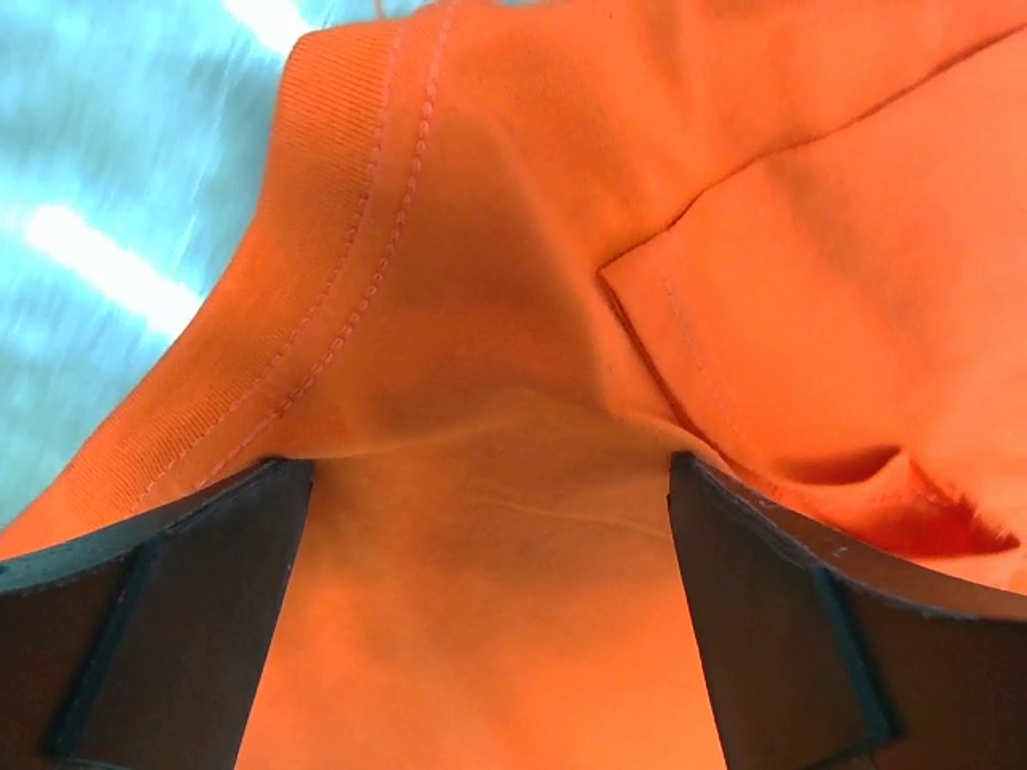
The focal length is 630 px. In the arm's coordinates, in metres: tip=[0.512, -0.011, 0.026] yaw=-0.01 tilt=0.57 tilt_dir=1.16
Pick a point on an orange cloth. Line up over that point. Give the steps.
Orange cloth: at (572, 241)
Where the gripper would land: (486, 463)
Offset right in the picture ≈ 0.017 m
Offset up in the picture ≈ 0.052 m
Picture right, in the arm's axes = (cos(yaw), sin(yaw)) = (cos(-0.01), sin(-0.01)) = (1.000, -0.010)
Picture up, in the arm's axes = (-sin(yaw), cos(yaw)) = (0.010, 1.000)
Move = offset right · picture right + offset up · picture up = 0.017 · (1.000, -0.010) + 0.052 · (0.010, 1.000) = (0.018, 0.052) m
Target = tip + move = (0.512, -0.011) + (0.018, 0.052) = (0.530, 0.041) m
Length of the move = √(0.018² + 0.052²) = 0.055 m
Lined up before the move (within 0.02 m)? 0.055 ≥ 0.02, so no
